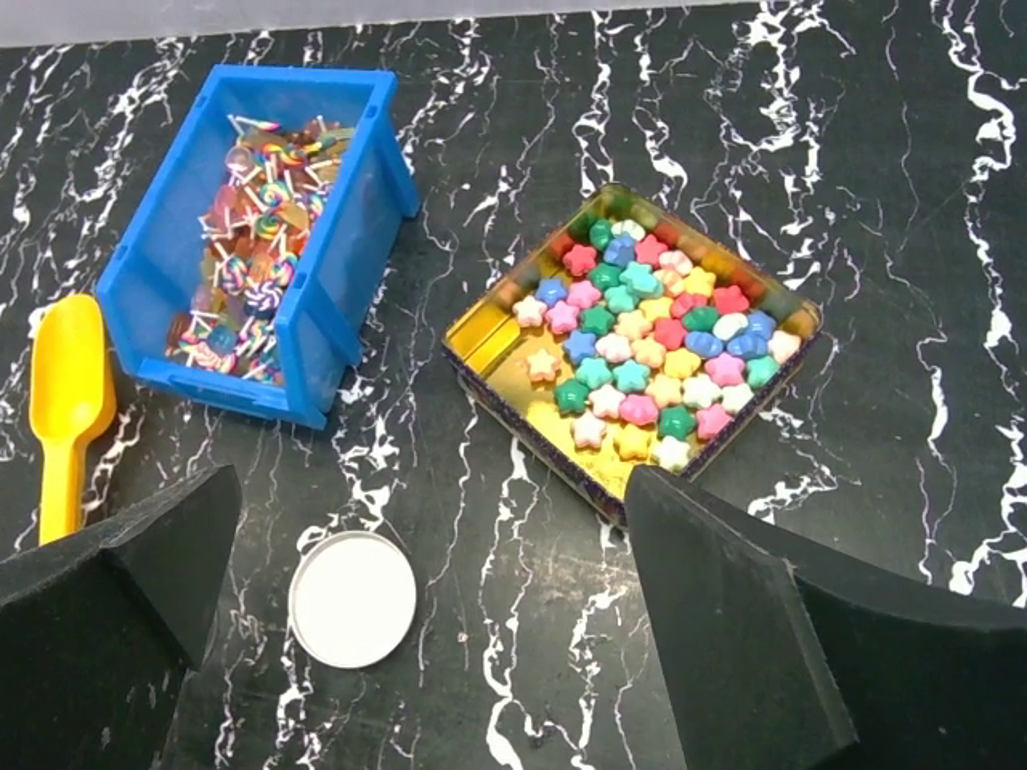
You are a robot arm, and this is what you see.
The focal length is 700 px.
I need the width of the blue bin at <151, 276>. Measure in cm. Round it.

17 cm

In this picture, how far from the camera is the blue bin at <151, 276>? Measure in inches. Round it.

19 in

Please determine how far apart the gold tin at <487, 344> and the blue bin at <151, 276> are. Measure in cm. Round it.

24 cm

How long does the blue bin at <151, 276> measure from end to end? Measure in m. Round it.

0.25 m

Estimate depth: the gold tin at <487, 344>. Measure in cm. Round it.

49 cm

